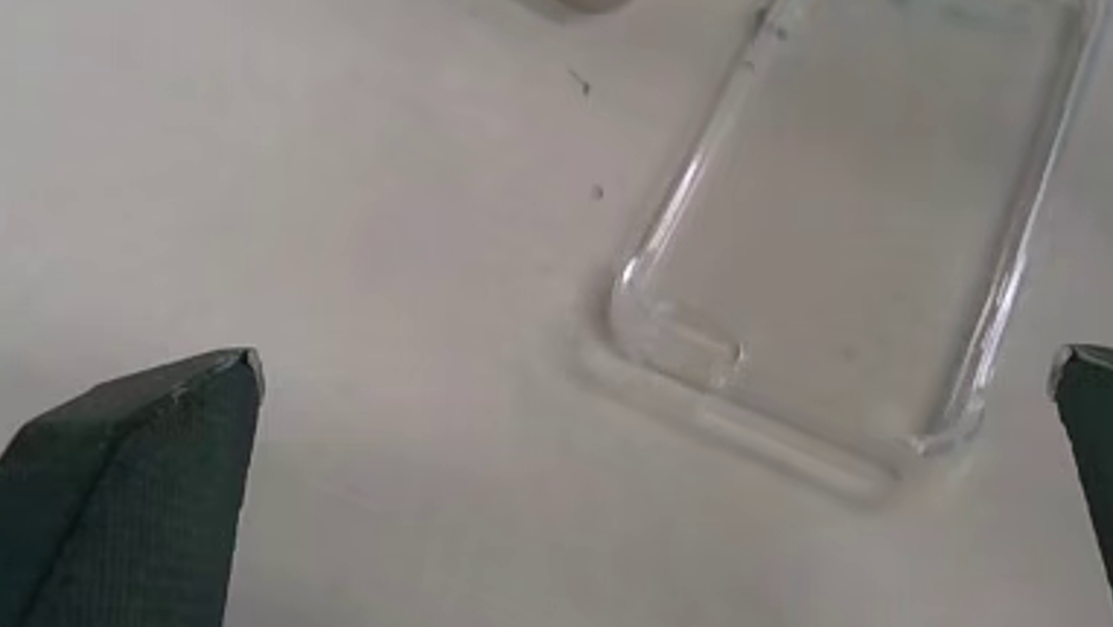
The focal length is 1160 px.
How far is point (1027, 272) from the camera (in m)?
0.187
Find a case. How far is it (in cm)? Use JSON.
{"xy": [814, 298], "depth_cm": 18.2}
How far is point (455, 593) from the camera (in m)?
0.152
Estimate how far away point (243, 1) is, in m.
0.205
